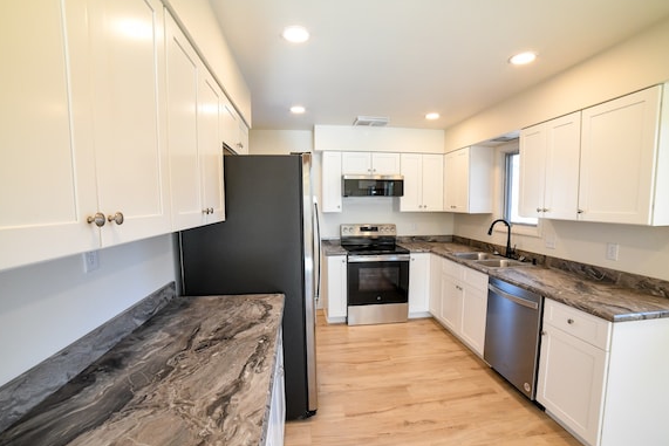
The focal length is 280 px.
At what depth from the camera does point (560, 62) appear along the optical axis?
2.00m

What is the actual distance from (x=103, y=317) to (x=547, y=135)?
3060 mm

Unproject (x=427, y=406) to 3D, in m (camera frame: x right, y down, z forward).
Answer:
(0.70, 1.39, 2.07)

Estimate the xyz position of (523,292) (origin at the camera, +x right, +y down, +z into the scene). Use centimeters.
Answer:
(140, 52, 204)

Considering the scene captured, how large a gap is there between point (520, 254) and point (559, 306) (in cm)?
118

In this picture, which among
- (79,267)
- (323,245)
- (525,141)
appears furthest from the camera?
(323,245)

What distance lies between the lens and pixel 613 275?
1.96 m

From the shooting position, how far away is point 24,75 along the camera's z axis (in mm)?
501

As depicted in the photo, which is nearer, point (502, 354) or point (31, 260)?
point (31, 260)

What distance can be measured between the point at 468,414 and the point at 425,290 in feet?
5.51

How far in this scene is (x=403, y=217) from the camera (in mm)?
4113

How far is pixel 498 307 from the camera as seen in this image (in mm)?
2314

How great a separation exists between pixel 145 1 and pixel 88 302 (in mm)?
1066

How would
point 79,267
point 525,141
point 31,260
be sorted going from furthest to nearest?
point 525,141 > point 79,267 > point 31,260

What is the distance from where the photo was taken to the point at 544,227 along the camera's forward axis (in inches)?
100

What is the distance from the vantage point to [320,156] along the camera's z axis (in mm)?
3955

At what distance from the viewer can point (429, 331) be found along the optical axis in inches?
129

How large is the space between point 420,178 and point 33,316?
3.73 m

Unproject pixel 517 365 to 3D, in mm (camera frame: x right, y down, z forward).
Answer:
(1429, 1119, 2132)

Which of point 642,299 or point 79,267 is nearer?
point 79,267

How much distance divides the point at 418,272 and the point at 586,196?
1.92 metres

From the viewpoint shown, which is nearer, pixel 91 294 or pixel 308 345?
pixel 91 294

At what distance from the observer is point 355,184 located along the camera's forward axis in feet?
11.8
